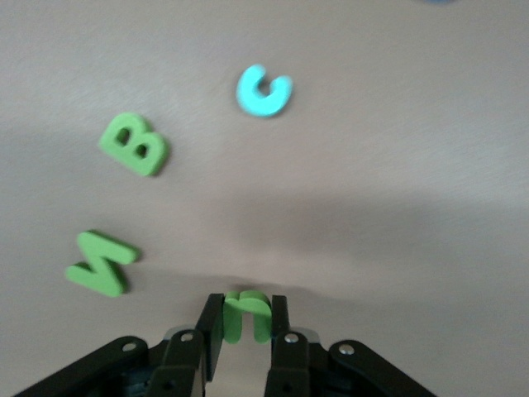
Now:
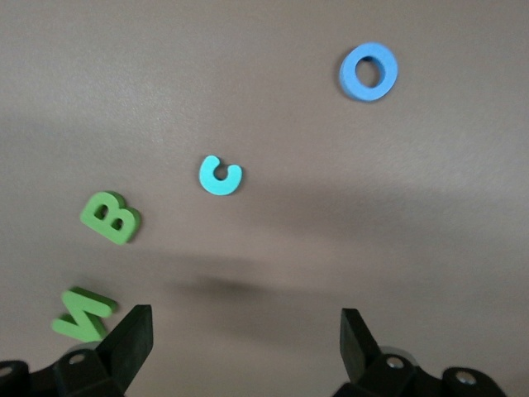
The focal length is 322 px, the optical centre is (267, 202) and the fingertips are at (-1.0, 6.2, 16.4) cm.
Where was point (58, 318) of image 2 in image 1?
[73, 265]
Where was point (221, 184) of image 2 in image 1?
[264, 101]
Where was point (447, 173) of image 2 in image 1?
out of view
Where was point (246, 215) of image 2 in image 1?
[294, 140]
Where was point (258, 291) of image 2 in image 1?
[308, 234]
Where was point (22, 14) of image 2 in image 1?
out of view
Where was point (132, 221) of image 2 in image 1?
[158, 148]
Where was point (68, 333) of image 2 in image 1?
[84, 283]
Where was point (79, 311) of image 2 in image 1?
[98, 258]
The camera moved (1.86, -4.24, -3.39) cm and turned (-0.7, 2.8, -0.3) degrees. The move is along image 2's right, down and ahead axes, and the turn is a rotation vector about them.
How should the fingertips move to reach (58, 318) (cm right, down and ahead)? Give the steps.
In image 1: (73, 265)
Lens distortion: small
Corrected for the turn = (73, 265) rotated by (0.7, -2.8, 0.3) degrees = (51, 262)
Disparity in y = 262 - 318 = -56 px
Pixels from centre = 262 - 202 = 60 px
Depth = (focal length * move down - pixels from centre * move ahead) / disparity = (322 * (-4.24) - 60 * (-3.39)) / (-56) = (-1365.28 - (-203.4)) / (-56) = -1161.88 / (-56) = 20.7 cm
Right of the camera ≈ -13.7 cm
Down from the camera ≈ 7.5 cm
From the fingertips = (right, down, depth) - fingertips = (-13.7, 7.5, 20.7) - (-1.0, 6.2, 16.4) = (-12.7, 1.3, 4.3) cm
Between the fingers? no
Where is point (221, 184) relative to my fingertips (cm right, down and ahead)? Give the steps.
In image 1: (264, 101)
Lens distortion: small
Corrected for the turn = (264, 101) rotated by (0.7, -2.8, 0.3) degrees = (249, 96)
Disparity in y = 96 - 184 = -88 px
Pixels from centre = 96 - 202 = -106 px
Depth = (focal length * move down - pixels from centre * move ahead) / disparity = (322 * (-4.24) - (-106) * (-3.39)) / (-88) = (-1365.28 - 359.34) / (-88) = -1724.62 / (-88) = 19.6 cm
Right of the camera = (x - centre x) * depth / focal length = (221 - 267) * 19.6 / 322 = -2.8 cm
Down from the camera = (y - centre y) * depth / focal length = (184 - 202) * 19.6 / 322 = -1.1 cm
From the fingertips = (right, down, depth) - fingertips = (-2.8, -1.1, 19.6) - (-1.0, 6.2, 16.4) = (-1.8, -7.3, 3.2) cm
Between the fingers? no
